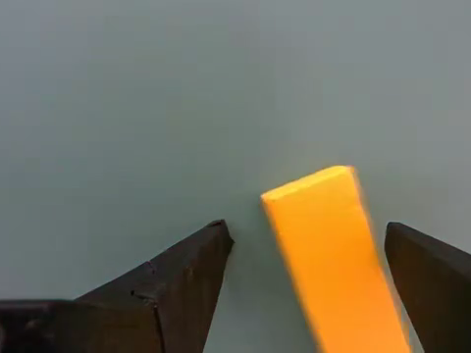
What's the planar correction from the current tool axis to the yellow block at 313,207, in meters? Slide 0.000 meters to the right and 0.016 meters up.
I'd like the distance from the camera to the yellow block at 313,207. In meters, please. Looks like 0.094 meters.
